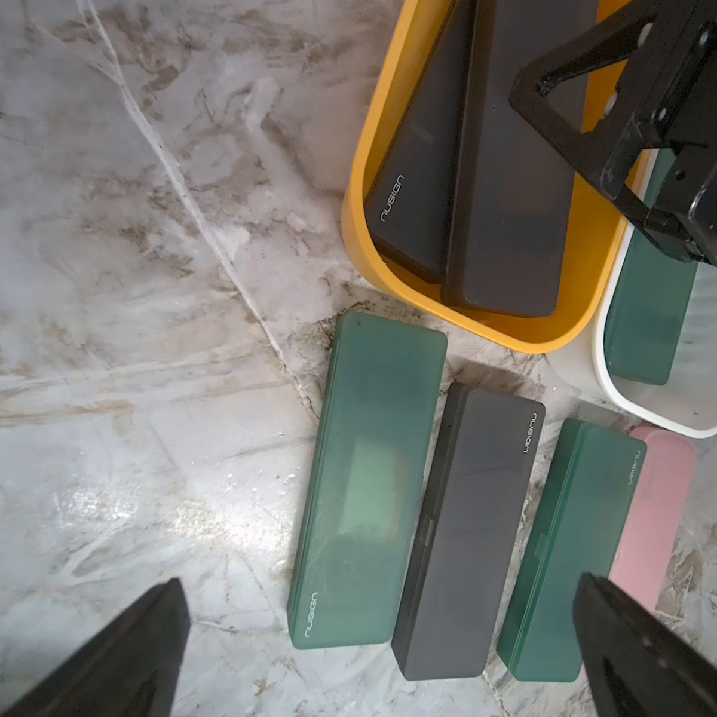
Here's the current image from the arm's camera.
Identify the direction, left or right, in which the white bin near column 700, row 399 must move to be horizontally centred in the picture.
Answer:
left
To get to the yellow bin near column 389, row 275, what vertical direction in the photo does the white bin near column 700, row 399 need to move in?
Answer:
up
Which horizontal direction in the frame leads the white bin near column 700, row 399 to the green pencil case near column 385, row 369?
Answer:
left
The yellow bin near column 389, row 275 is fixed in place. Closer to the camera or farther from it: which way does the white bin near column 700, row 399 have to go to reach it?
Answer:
closer
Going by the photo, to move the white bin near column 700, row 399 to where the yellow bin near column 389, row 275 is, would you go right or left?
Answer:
left
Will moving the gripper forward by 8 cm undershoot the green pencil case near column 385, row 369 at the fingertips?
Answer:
yes
